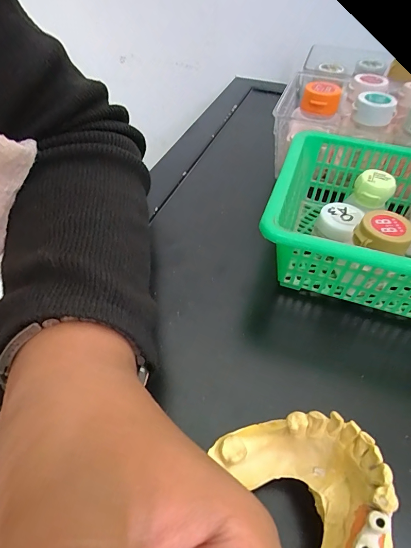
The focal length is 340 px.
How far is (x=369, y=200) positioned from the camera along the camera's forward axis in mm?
231

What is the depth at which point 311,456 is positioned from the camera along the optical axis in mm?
139

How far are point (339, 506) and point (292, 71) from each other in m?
0.414

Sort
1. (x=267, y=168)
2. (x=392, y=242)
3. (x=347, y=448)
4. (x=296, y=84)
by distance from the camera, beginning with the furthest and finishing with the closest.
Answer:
(x=296, y=84), (x=267, y=168), (x=392, y=242), (x=347, y=448)

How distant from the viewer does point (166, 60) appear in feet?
1.825

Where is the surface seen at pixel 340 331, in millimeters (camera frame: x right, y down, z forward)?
(90, 38, 224)

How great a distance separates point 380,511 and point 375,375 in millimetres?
125

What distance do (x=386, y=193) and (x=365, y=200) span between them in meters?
0.013

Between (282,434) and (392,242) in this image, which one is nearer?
(282,434)

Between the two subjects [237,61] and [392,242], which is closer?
[392,242]

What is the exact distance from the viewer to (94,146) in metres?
0.191

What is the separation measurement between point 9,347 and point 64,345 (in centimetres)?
2.9

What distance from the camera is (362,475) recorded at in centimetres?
12.6

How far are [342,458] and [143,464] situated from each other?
0.092m

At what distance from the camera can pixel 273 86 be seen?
1.442ft

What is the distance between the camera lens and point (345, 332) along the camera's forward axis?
0.223 meters

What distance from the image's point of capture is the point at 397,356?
21.6cm

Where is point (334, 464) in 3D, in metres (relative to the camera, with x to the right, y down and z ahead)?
(0.052, 0.077, 0.135)

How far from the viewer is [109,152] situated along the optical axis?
0.195 m

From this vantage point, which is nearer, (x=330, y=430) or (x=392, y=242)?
(x=330, y=430)

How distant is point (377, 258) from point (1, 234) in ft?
0.644

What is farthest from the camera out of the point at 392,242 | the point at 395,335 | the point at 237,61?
the point at 237,61

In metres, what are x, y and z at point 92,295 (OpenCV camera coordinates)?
(-0.042, 0.008, 0.125)
